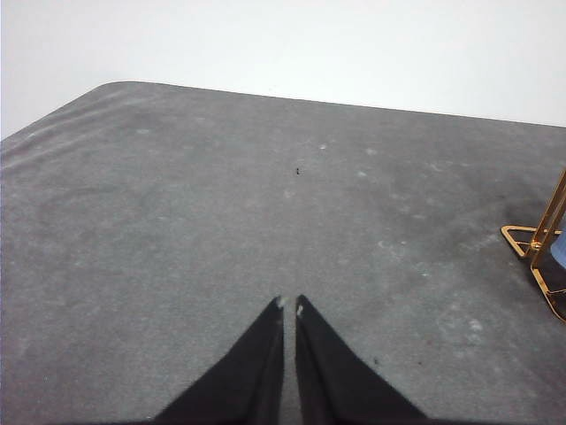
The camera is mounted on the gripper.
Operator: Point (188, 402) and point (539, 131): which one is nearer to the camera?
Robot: Point (188, 402)
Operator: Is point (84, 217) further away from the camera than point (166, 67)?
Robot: No
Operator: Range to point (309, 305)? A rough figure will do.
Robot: 4 inches
